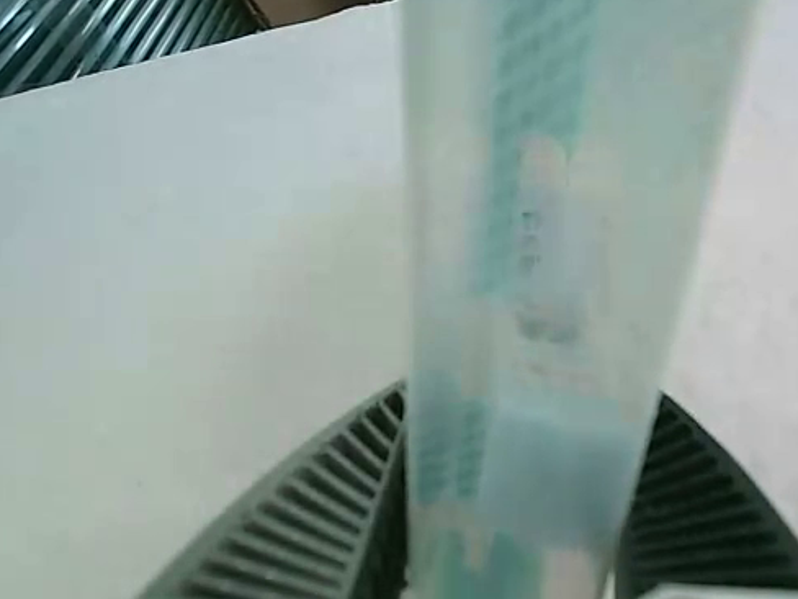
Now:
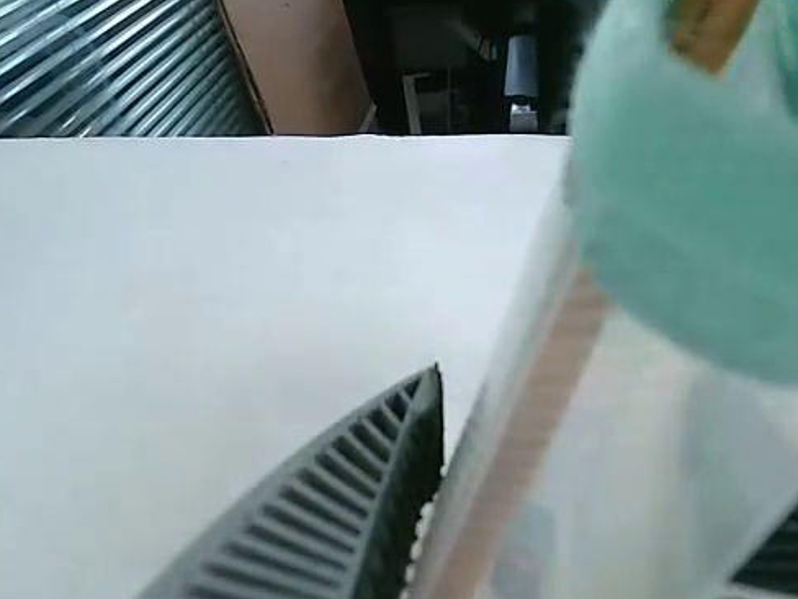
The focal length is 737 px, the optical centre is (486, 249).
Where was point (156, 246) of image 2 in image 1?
[162, 171]
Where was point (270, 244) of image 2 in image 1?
[273, 144]
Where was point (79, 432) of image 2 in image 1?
[122, 366]
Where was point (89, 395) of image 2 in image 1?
[125, 328]
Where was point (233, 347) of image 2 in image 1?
[254, 254]
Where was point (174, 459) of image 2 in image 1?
[216, 372]
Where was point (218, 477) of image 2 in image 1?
[261, 381]
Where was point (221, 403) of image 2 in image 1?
[252, 310]
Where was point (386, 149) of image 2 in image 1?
[374, 18]
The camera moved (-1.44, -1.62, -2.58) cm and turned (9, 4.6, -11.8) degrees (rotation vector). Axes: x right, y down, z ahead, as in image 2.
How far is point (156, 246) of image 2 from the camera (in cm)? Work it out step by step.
Match in image 1: (162, 171)
Lens distortion: small
Without the rotation = (162, 171) rotated by (-9, -4.6, 11.8) degrees = (105, 213)
Shift in x = 105 - 156 = -51 px
Pixels from centre = 105 - 486 = -381 px
Depth = (focal length × move right - pixels from centre × move ahead) / shift = (737 × (-1.44) - (-381) × (-2.58)) / (-51) = (-1061.28 - 982.98) / (-51) = -2044.26 / (-51) = 40.1 cm
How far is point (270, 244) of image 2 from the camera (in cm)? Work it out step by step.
Match in image 1: (273, 144)
Lens distortion: small
Without the rotation = (273, 144) rotated by (-9, -4.6, 11.8) degrees = (226, 211)
Shift in x = 226 - 270 = -44 px
Pixels from centre = 226 - 486 = -260 px
Depth = (focal length × move right - pixels from centre × move ahead) / shift = (737 × (-1.44) - (-260) × (-2.58)) / (-44) = (-1061.28 - 670.8) / (-44) = -1732.08 / (-44) = 39.4 cm
